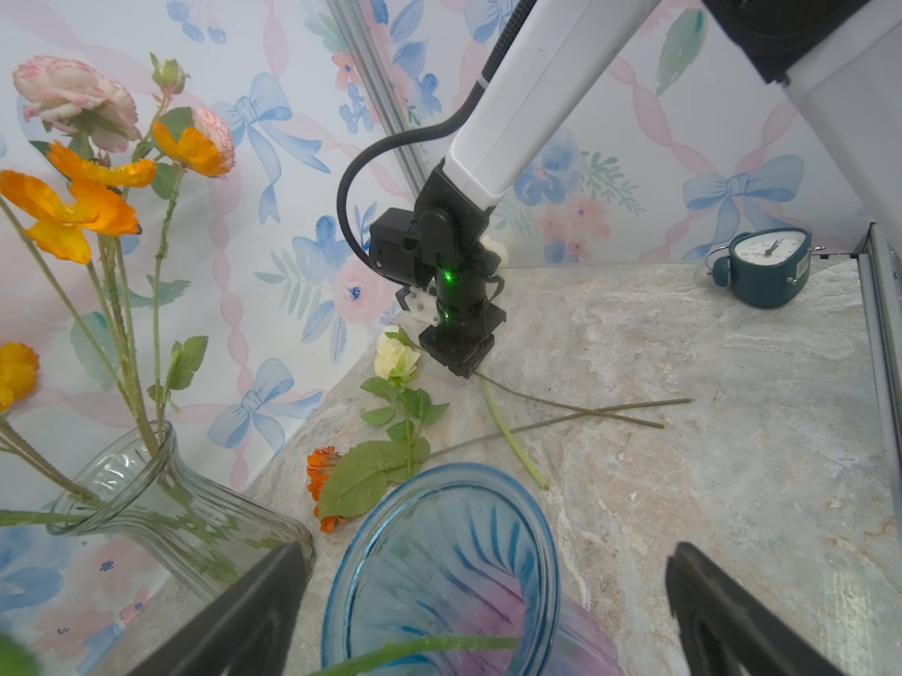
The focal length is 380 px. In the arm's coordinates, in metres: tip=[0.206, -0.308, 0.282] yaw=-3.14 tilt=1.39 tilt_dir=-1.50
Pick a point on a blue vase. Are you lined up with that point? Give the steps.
Blue vase: pixel (449, 566)
Spot straight below the gripper: (542, 634)
Offset right in the picture: about -0.053 m
Offset up in the picture: about 0.043 m
Picture right, in the arm's axes = (cos(yaw), sin(yaw)) = (cos(-3.14), sin(-3.14)) = (-1.000, -0.002)
Picture up, in the arm's axes = (-sin(yaw), cos(yaw)) = (0.002, -1.000)
Move = offset right * picture right + offset up * picture up = -0.053 * (-1.000, -0.002) + 0.043 * (0.002, -1.000) = (0.053, -0.043) m
New position = tip + move = (0.206, -0.308) + (0.053, -0.043) = (0.259, -0.351) m
Length of the move = sqrt(0.053^2 + (-0.043)^2) = 0.068 m
Lined up (within 0.02 m)? 0.068 >= 0.02, so no
